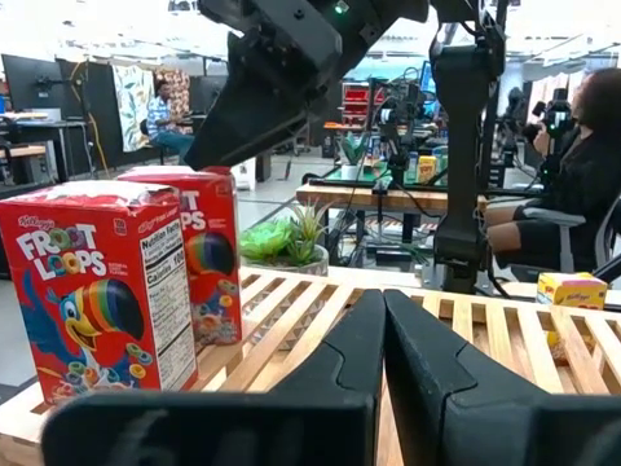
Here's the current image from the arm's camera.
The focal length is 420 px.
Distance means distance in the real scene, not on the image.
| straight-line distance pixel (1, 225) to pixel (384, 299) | 20.4 cm. |
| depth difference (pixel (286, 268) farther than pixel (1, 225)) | 35.3 cm. |
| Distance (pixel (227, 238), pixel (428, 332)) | 21.4 cm. |
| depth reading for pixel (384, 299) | 9.5 cm. |
